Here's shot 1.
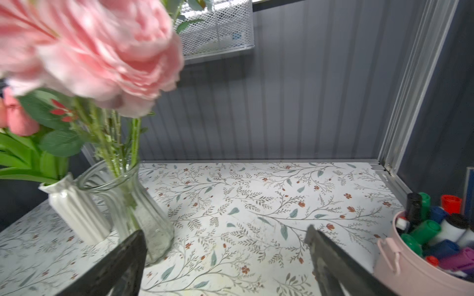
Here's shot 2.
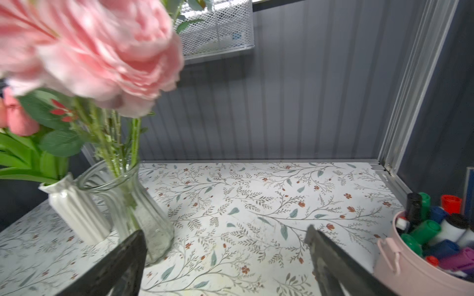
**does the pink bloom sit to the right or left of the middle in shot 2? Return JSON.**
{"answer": "left"}

